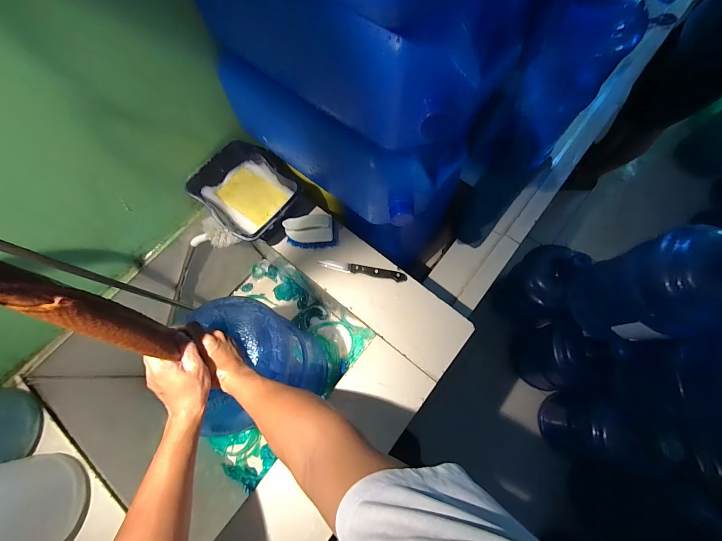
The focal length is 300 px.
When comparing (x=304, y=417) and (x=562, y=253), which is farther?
(x=562, y=253)

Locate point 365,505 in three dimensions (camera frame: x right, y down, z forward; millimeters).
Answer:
(4, 182, 235)

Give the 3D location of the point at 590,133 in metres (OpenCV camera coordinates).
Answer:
(0.697, -0.415, 0.924)

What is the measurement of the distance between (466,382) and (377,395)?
1037 millimetres

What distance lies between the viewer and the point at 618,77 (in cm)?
98.4

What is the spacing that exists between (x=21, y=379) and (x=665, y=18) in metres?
2.08

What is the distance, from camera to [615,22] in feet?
1.85

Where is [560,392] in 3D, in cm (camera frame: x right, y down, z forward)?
(76.2, 46.8, 116.1)

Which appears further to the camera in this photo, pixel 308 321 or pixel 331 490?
pixel 308 321

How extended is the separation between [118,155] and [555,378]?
1.38 metres

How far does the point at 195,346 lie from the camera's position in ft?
1.49

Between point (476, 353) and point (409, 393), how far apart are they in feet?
3.24

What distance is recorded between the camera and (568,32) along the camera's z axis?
604 mm

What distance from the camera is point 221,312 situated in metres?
0.58

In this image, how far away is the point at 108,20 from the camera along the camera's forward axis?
1.536 feet

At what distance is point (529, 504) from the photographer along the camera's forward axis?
120.7 centimetres

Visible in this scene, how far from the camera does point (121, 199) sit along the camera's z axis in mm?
551

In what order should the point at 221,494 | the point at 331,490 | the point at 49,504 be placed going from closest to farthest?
1. the point at 331,490
2. the point at 49,504
3. the point at 221,494

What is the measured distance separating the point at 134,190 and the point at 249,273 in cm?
47.9

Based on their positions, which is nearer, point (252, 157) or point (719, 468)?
point (252, 157)

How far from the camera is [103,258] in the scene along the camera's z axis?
0.58 metres

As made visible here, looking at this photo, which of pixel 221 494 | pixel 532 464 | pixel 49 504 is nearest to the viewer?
pixel 49 504

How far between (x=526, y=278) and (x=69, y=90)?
1.32m
